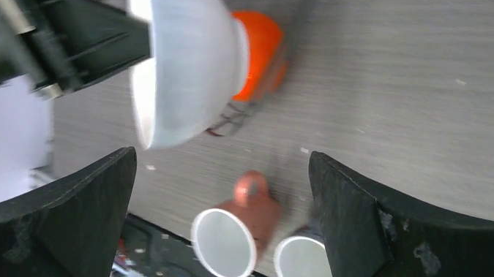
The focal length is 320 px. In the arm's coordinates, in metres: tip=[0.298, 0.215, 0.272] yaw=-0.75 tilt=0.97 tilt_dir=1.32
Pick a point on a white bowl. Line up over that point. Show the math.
White bowl: pixel (189, 53)
Spot straight below the gripper: (352, 123)
Error right in the image ~ -0.030 m
Error up in the image ~ 0.051 m
Image right, in the arm's axes = (cos(yaw), sin(yaw)) = (cos(-0.75), sin(-0.75)) = (0.732, -0.682)
Image up, in the arm's axes = (-sin(yaw), cos(yaw)) = (0.682, 0.732)
Move = error right * image right + error up * image up = -0.030 * (0.732, -0.682) + 0.051 * (0.682, 0.732) = (0.013, 0.058) m
New position = tip + move = (0.298, 0.215) + (0.013, 0.058) = (0.311, 0.273) m
Length of the move = sqrt(0.013**2 + 0.058**2) = 0.059 m
Lined up already (within 0.02 m)? 0.059 >= 0.02, so no
